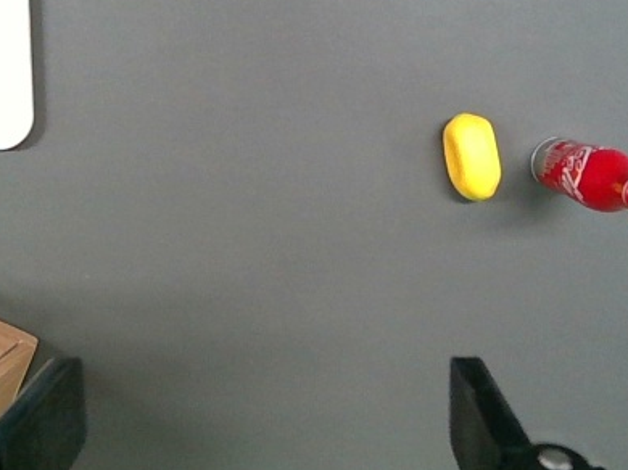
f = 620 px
Question: Still short of the bottle at (598, 176) after the jaws advance 800 mm straight ahead?
Answer: no

Question: Should the end effector go left or right so it's aligned with the bottle at (598, 176)? Tell me briefly.
Answer: In the photo, the bottle at (598, 176) is found to the right of the gripper.

